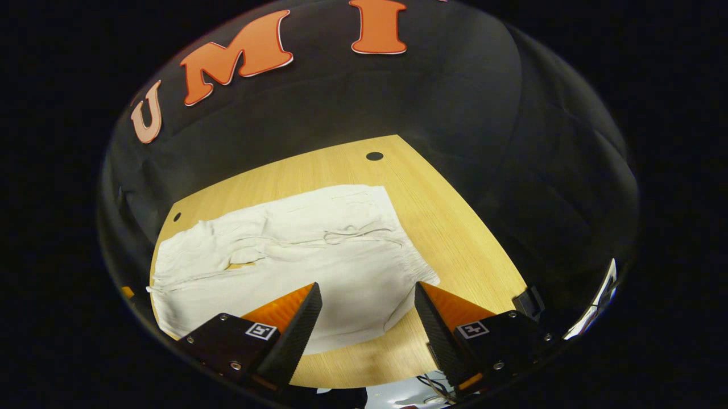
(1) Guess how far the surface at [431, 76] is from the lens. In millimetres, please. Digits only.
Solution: 415
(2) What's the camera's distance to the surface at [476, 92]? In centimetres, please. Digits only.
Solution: 47.1
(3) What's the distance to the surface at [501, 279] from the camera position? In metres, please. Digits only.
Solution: 0.265
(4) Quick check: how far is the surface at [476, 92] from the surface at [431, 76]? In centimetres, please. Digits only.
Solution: 23.1
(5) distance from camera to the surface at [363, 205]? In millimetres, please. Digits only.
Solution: 398
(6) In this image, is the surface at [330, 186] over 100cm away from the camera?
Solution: No
